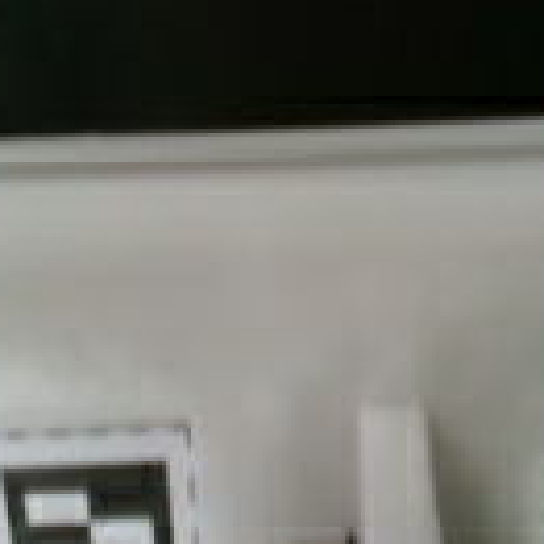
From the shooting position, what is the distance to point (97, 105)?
135mm

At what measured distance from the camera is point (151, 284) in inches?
4.15

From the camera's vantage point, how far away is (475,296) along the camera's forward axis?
100mm

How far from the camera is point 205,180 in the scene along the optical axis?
0.332ft

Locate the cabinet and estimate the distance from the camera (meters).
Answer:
[334, 296], 0.103 meters

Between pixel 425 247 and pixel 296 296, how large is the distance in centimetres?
2.1

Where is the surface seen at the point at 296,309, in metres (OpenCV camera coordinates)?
(0.004, 0.003, 0.104)

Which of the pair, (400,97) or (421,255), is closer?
(421,255)

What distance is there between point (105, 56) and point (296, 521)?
63 millimetres

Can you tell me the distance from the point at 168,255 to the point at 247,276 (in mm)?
12

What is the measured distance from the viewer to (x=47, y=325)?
10.9 centimetres

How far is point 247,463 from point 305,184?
1.14 inches

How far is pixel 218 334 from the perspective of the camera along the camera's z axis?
0.348 ft

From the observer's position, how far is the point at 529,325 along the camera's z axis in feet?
0.329

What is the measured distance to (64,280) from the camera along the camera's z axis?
0.350ft

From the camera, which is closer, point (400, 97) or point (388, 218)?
point (388, 218)

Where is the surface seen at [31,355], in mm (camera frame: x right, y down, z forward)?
(-38, 7, 110)
